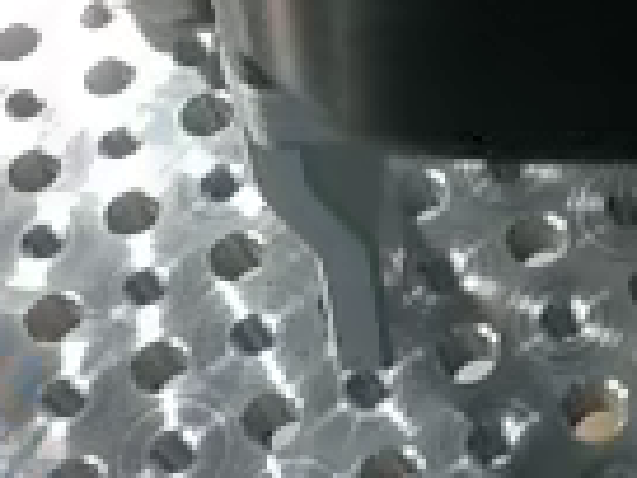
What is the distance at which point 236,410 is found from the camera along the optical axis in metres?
0.202

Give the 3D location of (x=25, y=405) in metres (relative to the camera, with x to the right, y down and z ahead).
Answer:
(-0.042, 0.024, 0.213)

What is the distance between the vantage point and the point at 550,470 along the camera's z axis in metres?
0.182

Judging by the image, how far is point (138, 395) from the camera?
0.208 m

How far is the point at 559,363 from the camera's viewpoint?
190 millimetres

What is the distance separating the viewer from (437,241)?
207 mm

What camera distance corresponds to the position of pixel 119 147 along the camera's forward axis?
0.235 metres

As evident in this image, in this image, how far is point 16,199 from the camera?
0.766ft

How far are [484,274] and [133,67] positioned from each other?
0.246ft

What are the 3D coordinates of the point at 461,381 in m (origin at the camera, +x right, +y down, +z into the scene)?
(0.019, 0.020, 0.193)

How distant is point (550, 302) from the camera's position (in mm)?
196

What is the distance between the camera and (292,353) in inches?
8.03

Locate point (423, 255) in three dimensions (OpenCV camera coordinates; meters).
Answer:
(0.015, 0.002, 0.206)
